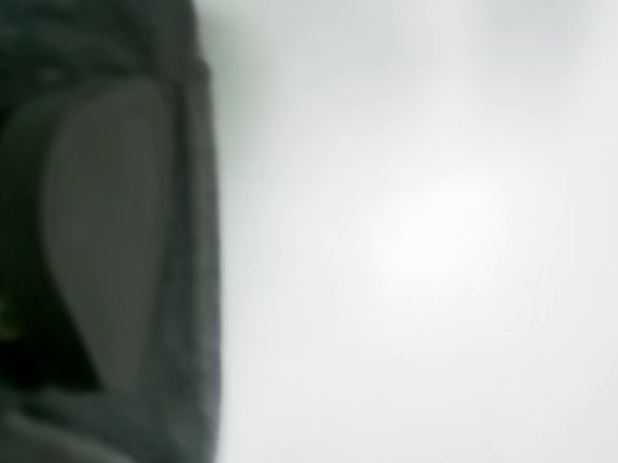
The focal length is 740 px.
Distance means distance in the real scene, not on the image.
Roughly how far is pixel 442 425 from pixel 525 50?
0.115 meters

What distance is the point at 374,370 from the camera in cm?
21.2

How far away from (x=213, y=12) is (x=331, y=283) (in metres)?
0.077

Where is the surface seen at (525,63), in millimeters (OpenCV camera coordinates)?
(65, -50, 211)

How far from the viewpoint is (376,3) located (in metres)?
0.195

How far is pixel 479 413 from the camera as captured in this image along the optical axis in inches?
8.86

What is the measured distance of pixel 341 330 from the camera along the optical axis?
8.13 inches

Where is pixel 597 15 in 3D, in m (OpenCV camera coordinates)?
(0.089, -0.067, 0.215)

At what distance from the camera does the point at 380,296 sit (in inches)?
8.20

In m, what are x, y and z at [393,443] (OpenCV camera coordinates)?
(0.025, 0.061, 0.218)

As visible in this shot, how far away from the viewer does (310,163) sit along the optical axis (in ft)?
0.644

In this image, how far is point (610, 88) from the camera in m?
0.221

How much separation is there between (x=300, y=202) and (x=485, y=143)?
0.191 feet

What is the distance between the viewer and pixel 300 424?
208 mm

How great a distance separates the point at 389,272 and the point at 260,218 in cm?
4.0

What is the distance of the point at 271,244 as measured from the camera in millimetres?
197

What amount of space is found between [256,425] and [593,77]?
0.143m
